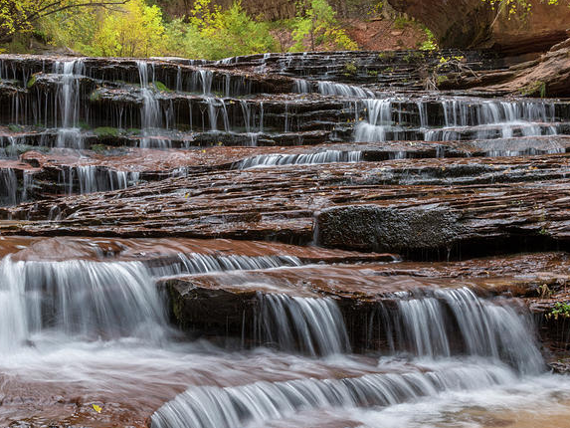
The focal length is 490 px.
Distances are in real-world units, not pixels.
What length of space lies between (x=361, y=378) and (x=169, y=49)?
83.9 feet

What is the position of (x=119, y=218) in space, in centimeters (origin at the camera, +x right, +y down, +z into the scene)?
(-239, 6, 697)

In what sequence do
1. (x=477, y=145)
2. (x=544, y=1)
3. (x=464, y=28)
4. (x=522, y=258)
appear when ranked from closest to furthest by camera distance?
1. (x=522, y=258)
2. (x=477, y=145)
3. (x=544, y=1)
4. (x=464, y=28)

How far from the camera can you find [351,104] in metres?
13.7

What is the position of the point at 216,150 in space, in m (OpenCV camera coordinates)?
(-1.69, -1.54, 11.91)

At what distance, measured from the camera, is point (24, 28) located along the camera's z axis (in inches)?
704

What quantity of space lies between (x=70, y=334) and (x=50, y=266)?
29.6 inches

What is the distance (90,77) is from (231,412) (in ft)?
41.9

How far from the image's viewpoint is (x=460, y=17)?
815 inches

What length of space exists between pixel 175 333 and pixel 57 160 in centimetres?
772

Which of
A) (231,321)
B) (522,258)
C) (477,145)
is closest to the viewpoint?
(231,321)

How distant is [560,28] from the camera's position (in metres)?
17.0

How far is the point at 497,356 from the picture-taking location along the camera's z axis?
189 inches

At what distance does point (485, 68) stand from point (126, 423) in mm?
19205

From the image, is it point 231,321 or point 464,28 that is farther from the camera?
point 464,28

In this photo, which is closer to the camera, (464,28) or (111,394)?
(111,394)

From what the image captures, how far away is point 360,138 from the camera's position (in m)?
12.8

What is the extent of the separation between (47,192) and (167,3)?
35001mm

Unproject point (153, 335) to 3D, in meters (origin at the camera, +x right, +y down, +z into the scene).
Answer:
(-1.29, 1.19, 4.75)

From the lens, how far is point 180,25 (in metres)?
29.6

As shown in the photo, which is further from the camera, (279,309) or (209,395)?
(279,309)

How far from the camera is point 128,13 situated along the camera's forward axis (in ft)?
74.8

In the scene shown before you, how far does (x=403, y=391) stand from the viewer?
164 inches
